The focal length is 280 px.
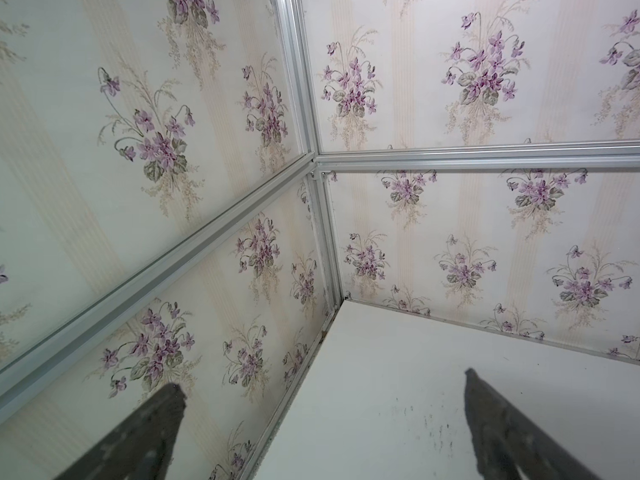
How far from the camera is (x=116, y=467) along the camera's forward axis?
69 millimetres

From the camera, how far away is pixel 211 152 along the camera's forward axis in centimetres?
42.4

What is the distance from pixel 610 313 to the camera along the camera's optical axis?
0.544 meters

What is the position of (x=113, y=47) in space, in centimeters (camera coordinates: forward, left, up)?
(30.2, 21.8, 19.1)

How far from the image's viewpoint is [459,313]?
0.692 meters

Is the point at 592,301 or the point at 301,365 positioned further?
the point at 301,365

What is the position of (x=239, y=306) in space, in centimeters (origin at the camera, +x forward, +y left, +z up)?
(51.5, 14.3, -11.1)

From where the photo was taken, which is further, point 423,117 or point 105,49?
point 423,117

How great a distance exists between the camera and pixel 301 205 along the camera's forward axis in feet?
2.149

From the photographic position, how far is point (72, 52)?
10.75 inches

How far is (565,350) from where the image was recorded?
0.576 m

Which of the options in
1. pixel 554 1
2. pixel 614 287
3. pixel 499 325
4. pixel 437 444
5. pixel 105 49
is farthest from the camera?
pixel 499 325

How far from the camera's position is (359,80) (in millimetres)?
540

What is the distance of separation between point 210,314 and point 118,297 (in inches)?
6.54

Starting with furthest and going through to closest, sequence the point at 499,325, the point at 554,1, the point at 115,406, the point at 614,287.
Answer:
1. the point at 499,325
2. the point at 614,287
3. the point at 554,1
4. the point at 115,406

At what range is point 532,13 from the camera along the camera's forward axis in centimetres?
40.1

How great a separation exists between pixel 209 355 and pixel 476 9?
65.1 centimetres

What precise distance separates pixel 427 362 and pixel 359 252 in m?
0.284

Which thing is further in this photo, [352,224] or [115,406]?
[352,224]

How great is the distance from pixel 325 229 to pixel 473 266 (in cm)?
34.9

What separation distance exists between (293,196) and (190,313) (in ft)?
1.001

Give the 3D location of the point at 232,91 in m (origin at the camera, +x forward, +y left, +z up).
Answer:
(0.445, 0.136, 0.218)

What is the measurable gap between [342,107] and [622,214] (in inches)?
20.40
